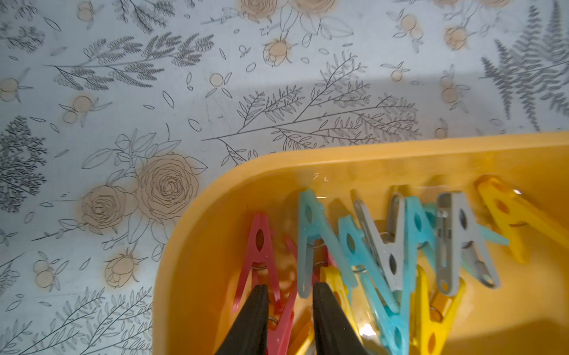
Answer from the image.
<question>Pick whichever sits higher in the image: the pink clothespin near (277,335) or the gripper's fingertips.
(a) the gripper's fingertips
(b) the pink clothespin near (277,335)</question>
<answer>(a) the gripper's fingertips</answer>
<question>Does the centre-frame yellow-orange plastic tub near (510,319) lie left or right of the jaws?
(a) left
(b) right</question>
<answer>(b) right</answer>
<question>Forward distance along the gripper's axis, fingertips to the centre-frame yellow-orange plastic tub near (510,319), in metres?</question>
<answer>0.013 metres.</answer>
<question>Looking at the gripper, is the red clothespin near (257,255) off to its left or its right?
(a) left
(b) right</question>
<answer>(a) left</answer>
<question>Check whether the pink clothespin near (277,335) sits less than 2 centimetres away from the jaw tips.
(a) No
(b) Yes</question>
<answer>(a) No</answer>
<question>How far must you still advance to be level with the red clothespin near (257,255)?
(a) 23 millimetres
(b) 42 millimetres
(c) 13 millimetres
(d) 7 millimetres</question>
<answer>(a) 23 millimetres</answer>
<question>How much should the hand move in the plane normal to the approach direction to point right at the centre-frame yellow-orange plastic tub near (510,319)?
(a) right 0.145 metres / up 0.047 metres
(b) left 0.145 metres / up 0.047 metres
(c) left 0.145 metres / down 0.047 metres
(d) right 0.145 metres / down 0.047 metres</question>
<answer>(d) right 0.145 metres / down 0.047 metres</answer>
